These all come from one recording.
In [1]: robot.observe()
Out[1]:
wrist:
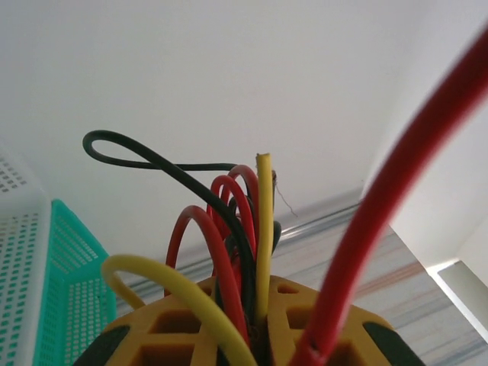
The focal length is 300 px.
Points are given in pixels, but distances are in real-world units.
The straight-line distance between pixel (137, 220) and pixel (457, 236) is 2027 mm.
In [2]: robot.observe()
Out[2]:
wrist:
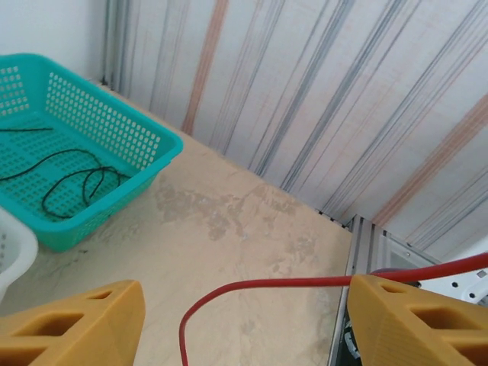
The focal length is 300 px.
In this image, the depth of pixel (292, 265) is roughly 527 mm.
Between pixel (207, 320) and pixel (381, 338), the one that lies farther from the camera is pixel (207, 320).
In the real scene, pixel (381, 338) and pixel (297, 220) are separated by 555 mm, point to point.
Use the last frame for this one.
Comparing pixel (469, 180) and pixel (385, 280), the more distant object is pixel (469, 180).
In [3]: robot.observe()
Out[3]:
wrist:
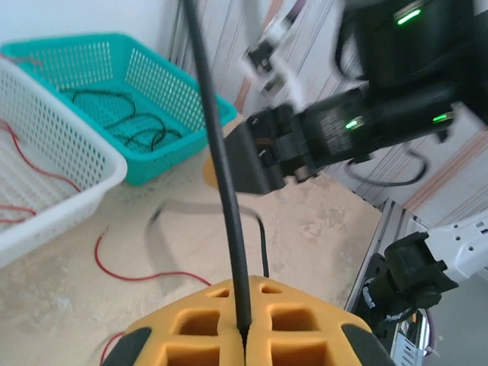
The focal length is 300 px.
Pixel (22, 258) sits 372 mm from the camera.
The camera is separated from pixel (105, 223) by 444 mm.
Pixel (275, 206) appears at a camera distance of 591 mm.
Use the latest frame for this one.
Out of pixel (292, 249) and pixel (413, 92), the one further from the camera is pixel (292, 249).
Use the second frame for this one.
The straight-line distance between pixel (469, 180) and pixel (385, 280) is 635 mm.
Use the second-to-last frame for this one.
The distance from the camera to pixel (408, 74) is 530 mm.
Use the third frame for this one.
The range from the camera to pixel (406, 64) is 186 mm.
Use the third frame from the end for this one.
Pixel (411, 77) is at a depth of 780 mm.
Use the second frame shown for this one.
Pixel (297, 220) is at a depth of 620 mm.
